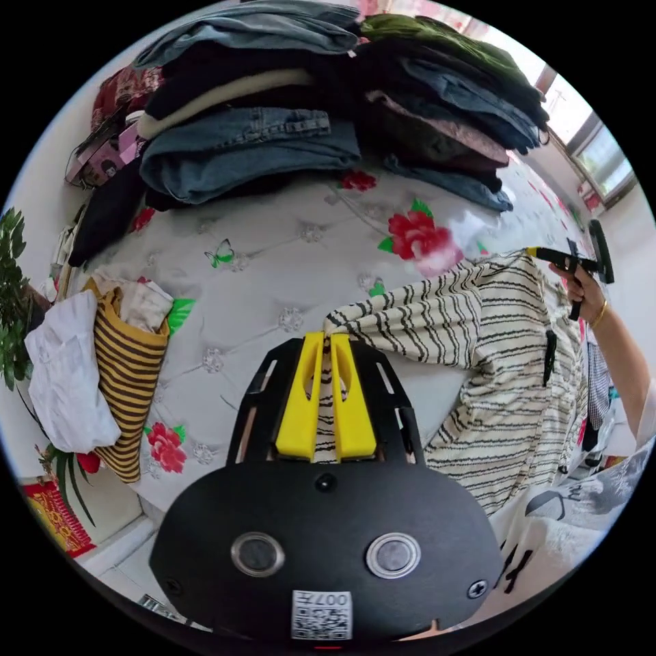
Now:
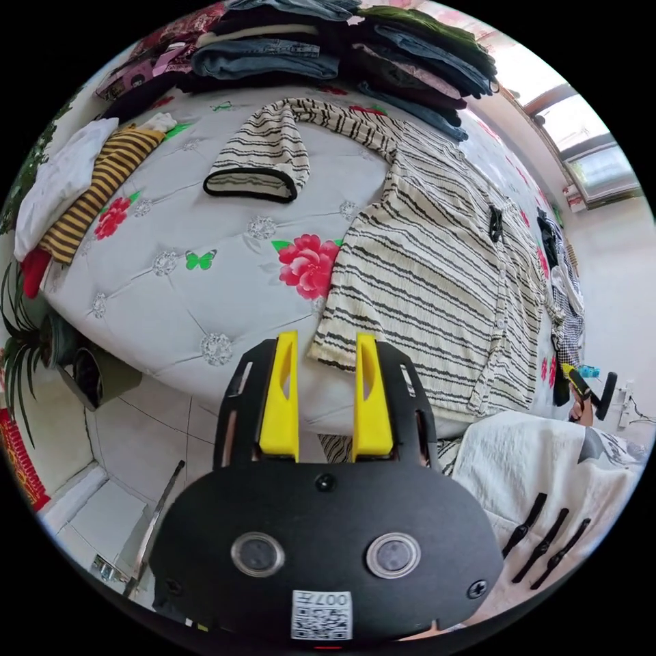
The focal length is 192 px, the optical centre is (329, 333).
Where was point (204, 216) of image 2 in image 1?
hidden
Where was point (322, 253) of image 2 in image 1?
hidden
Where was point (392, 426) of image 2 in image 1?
on the gripper
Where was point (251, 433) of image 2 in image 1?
on the gripper
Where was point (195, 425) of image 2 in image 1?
hidden
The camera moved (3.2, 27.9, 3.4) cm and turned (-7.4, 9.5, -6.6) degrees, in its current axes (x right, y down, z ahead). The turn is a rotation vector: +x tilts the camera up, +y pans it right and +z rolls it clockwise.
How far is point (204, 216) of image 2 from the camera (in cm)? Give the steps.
Match in image 1: hidden, so can't triangulate
Depth by eye ≈ 16.9 cm
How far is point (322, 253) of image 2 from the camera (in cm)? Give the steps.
Match in image 1: hidden, so can't triangulate
Depth by eye ≈ 20.2 cm
